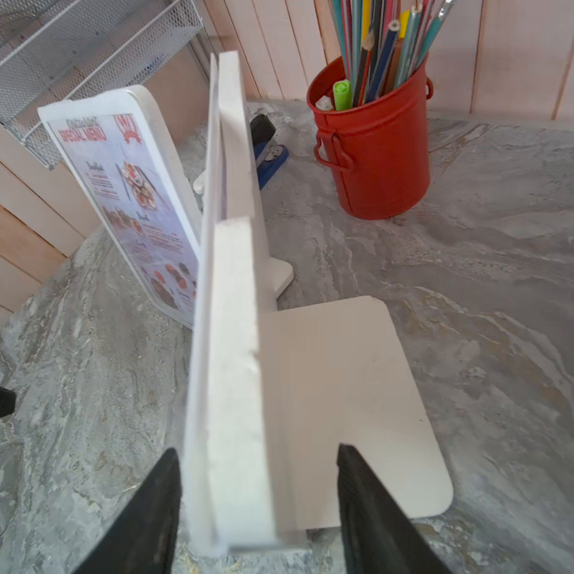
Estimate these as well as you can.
**Question:** Which vertical adjustment, up or down in the camera picture, aims the jaws straight at the stapler at (269,154)?
**Answer:** Up.

